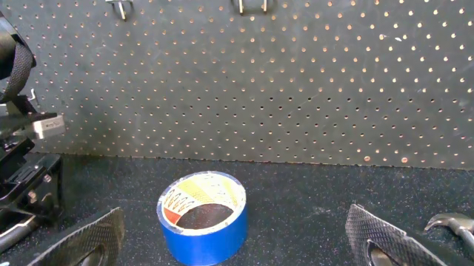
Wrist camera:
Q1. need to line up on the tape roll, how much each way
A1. left 30 millimeters and down 112 millimeters

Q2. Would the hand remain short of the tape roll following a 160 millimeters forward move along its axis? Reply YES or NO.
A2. NO

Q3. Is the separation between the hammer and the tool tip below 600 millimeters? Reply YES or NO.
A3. YES

